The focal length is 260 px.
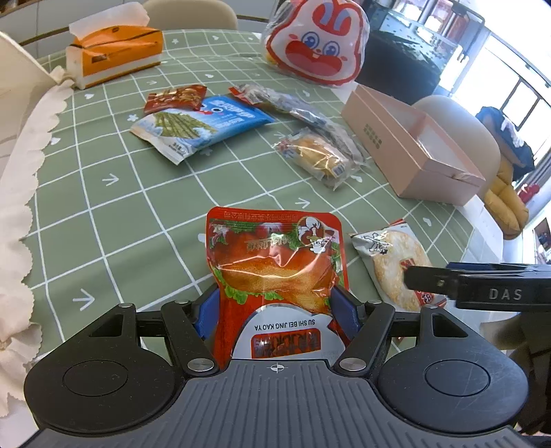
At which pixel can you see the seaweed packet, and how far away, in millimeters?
(203, 124), 241 millimeters

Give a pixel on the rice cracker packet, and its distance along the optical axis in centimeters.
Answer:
(395, 265), 20.2 centimeters

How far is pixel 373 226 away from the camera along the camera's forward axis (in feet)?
0.827

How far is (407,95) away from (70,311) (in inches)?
90.91

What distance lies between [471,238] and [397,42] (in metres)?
2.216

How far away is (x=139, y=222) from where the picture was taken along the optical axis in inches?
6.94

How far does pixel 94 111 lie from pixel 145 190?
17.1 centimetres

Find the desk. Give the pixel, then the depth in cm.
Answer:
(137, 220), 17.7 cm

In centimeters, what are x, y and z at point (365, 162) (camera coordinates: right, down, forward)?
(12.0, -8.8, 32.4)

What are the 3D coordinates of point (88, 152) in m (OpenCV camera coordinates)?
(-0.187, -0.075, 0.199)

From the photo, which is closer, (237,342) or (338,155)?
(237,342)

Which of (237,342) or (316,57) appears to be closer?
(237,342)

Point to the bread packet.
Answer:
(318, 157)

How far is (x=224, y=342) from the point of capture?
12.0 cm

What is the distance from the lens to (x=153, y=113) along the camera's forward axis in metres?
0.252

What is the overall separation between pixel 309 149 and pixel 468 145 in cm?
72.7

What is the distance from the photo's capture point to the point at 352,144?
0.334 metres

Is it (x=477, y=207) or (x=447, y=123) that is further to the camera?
(x=447, y=123)

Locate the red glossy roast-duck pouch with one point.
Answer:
(275,255)

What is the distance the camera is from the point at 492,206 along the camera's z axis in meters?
1.383

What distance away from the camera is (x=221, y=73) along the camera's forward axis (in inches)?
15.07

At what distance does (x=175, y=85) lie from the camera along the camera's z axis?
31.9 cm
